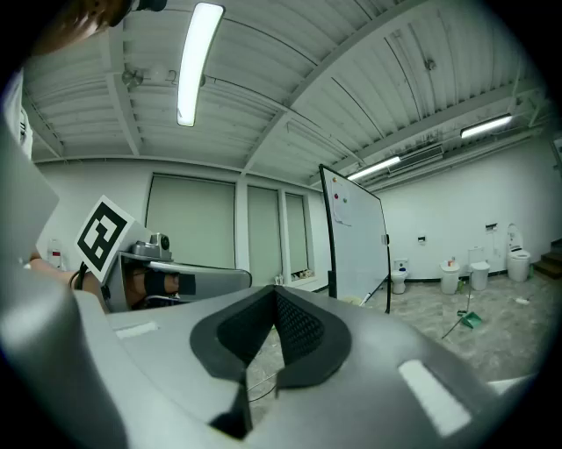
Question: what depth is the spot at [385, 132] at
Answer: 171.5 cm

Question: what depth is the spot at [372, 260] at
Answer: 94.7 cm

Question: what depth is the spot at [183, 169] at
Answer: 197.4 cm

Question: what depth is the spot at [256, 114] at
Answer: 149.7 cm

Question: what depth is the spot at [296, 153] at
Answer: 243.4 cm

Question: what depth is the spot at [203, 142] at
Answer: 180.7 cm

